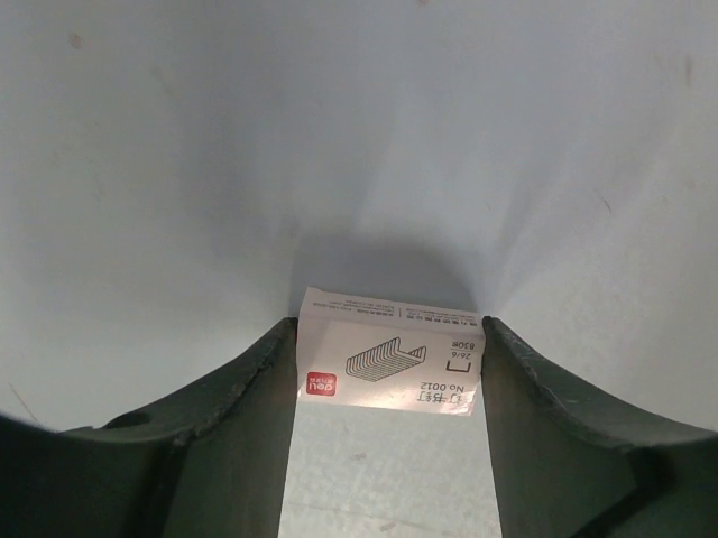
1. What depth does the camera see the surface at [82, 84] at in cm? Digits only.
13
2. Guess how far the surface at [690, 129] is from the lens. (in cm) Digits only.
13
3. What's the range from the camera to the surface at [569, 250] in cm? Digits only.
15
